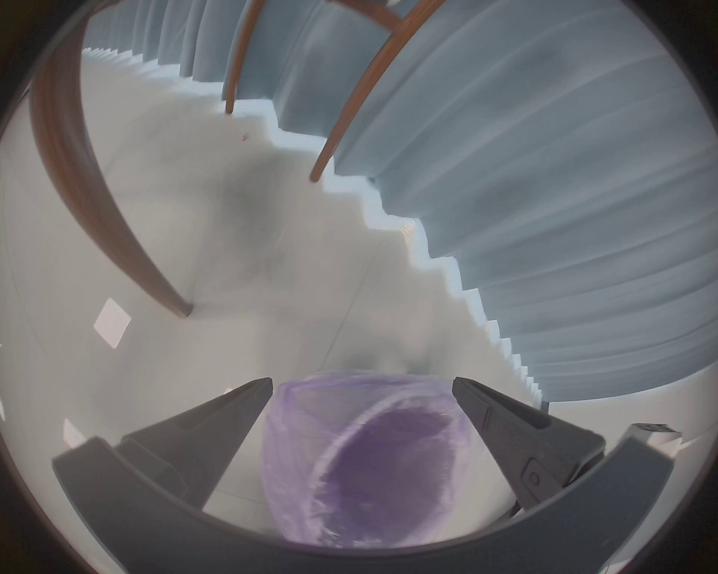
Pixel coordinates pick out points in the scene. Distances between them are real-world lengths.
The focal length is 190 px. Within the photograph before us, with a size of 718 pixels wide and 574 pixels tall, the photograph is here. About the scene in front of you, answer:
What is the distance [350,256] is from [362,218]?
0.436 ft

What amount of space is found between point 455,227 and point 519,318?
51.8 cm

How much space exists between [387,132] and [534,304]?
79.0 cm

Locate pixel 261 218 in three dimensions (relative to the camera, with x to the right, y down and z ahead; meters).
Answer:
(-0.208, -0.149, 0.374)

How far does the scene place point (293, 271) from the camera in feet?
1.275

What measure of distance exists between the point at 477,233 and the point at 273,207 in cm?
51.7

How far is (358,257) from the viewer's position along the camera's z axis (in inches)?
19.14

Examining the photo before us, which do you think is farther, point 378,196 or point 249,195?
point 378,196

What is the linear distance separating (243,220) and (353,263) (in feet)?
0.882

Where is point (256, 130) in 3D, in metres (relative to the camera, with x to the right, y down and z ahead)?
(-0.285, -0.436, 0.406)

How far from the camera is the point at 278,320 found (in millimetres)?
350

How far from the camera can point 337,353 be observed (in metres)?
0.398

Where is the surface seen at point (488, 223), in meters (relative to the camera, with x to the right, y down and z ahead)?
(0.338, -0.167, 0.434)

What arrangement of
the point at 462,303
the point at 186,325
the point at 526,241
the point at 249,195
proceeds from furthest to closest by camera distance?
1. the point at 462,303
2. the point at 526,241
3. the point at 249,195
4. the point at 186,325

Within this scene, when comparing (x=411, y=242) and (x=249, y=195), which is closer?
(x=249, y=195)

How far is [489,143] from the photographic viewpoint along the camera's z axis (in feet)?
1.018

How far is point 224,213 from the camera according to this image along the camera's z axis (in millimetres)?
333

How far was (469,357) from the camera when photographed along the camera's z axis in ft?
2.211

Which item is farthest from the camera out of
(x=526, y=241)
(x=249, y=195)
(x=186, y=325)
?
(x=526, y=241)

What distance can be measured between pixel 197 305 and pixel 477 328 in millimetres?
945

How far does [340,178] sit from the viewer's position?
0.518 metres

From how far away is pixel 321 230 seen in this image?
17.59 inches

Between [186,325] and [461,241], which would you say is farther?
[461,241]
